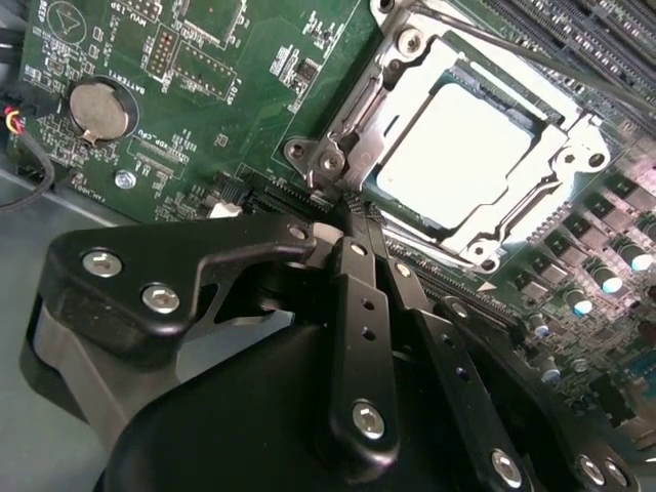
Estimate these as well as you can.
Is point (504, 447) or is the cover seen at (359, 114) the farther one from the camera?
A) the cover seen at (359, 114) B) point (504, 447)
A) the cover seen at (359, 114)
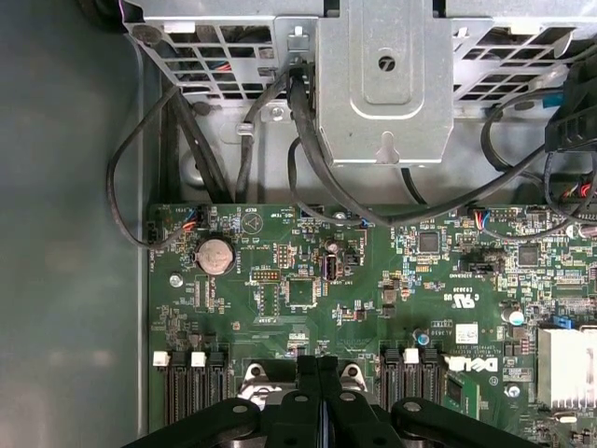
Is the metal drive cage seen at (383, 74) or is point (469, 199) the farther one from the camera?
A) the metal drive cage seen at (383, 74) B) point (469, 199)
B) point (469, 199)
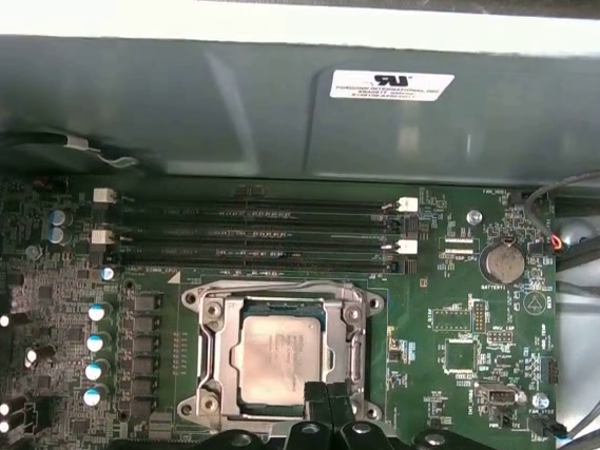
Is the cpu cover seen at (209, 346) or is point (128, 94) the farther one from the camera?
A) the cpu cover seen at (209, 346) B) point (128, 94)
A) the cpu cover seen at (209, 346)
